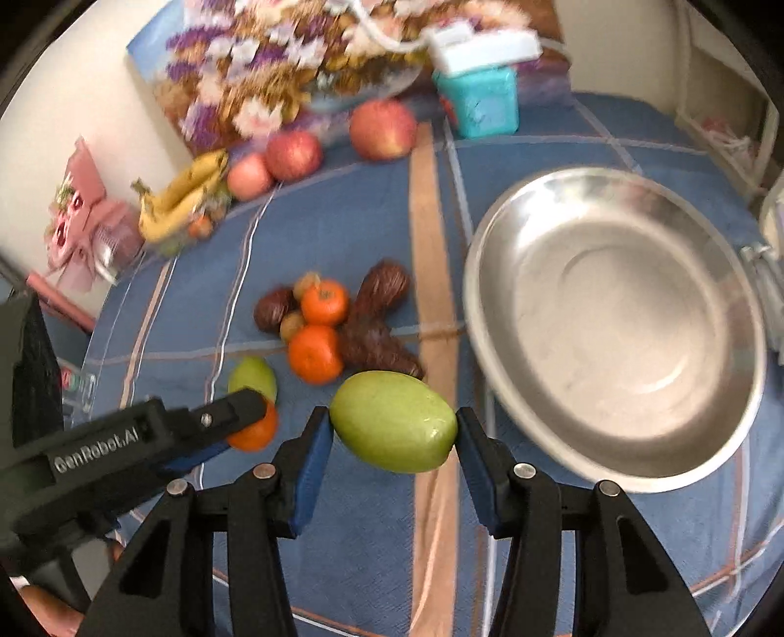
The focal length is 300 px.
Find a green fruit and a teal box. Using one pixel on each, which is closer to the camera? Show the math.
Green fruit: at (390, 419), depth ≈ 10.2 cm
Teal box: at (480, 100), depth ≈ 22.5 cm
Depths: 10.2 < 22.5
Answer: green fruit
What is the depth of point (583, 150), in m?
0.214
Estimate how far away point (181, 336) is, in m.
0.291
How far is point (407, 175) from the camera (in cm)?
26.2
